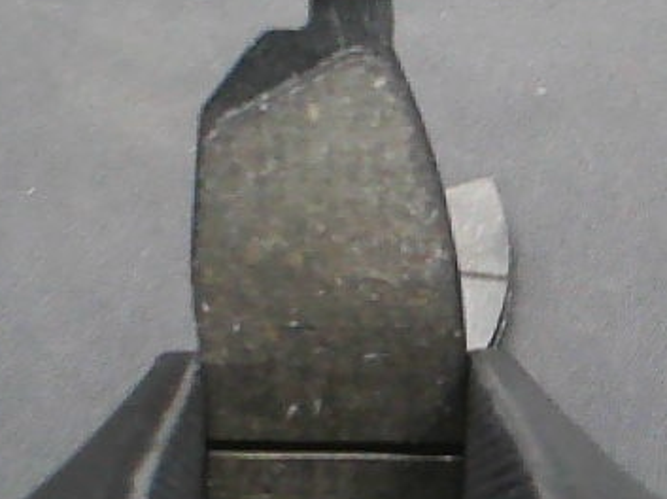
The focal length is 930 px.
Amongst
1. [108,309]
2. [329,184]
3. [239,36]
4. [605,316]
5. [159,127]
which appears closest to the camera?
[329,184]

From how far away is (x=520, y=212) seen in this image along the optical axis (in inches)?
15.40

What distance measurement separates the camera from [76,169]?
1.427 ft

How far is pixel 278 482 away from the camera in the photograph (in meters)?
0.117

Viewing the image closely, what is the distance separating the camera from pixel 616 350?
35.0 cm

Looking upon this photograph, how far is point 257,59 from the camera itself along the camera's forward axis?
11.5cm

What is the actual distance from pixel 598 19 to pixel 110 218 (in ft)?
0.829

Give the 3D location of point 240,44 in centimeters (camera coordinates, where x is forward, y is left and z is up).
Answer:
(47.5, 4.7, 10.5)

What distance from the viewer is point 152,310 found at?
38.5 centimetres

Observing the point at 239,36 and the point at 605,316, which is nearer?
the point at 605,316

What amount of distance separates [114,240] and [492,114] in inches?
7.04

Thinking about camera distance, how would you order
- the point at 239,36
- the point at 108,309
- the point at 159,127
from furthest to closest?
the point at 239,36 > the point at 159,127 > the point at 108,309

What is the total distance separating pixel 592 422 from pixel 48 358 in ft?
0.689

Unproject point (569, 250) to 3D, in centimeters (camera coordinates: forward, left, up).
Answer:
(37.7, -9.5, 0.0)

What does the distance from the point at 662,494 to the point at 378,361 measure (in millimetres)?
239

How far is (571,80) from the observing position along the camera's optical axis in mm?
433

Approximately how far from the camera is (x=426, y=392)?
11.6 centimetres

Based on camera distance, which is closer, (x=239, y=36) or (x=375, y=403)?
(x=375, y=403)

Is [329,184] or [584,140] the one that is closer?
[329,184]

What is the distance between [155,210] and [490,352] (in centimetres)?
31.2

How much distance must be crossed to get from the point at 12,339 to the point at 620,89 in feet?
0.941

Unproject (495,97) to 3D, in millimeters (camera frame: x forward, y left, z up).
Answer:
(432, -76, 71)

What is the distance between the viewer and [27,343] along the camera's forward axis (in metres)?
0.384
